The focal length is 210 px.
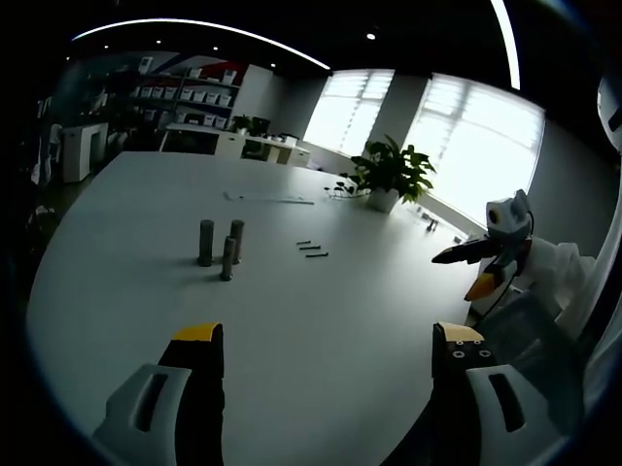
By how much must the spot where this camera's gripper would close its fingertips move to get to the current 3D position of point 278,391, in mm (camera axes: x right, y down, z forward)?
(-47, 89, 35)

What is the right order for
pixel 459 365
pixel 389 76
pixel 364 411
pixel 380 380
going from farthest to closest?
pixel 389 76 → pixel 380 380 → pixel 364 411 → pixel 459 365

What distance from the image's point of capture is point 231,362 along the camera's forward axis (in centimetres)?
15.9

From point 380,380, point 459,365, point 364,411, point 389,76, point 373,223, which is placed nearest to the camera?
point 459,365

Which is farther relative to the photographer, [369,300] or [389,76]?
[389,76]

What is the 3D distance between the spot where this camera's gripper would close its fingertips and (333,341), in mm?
137

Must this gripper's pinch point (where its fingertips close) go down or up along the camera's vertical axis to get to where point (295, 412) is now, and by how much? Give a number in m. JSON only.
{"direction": "down", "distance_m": 0.103}

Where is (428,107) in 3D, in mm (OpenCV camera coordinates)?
(1447, -1806, 2178)

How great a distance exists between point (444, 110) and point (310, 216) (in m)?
2.743

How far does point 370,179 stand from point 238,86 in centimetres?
513.0

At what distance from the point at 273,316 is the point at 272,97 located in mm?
5985

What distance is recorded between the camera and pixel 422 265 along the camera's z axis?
54.4cm

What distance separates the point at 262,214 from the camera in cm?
48.0

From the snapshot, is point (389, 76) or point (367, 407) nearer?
point (367, 407)

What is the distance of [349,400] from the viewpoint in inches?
6.34

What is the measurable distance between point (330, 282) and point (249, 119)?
11.114ft

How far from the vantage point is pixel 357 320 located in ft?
0.907

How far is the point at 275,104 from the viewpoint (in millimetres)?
4713

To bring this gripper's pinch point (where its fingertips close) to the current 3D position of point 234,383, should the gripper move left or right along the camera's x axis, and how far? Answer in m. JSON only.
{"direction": "left", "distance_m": 0.087}

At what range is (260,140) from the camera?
3015 millimetres

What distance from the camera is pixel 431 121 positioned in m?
2.185

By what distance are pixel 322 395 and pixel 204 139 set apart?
5128 mm

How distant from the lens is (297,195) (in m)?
0.709

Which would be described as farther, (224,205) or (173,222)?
(224,205)

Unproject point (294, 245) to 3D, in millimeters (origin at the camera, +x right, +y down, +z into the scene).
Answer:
(-58, 17, 407)

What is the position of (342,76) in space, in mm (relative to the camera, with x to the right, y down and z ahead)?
(380, -3340, 3304)

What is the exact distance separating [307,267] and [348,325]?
130 millimetres
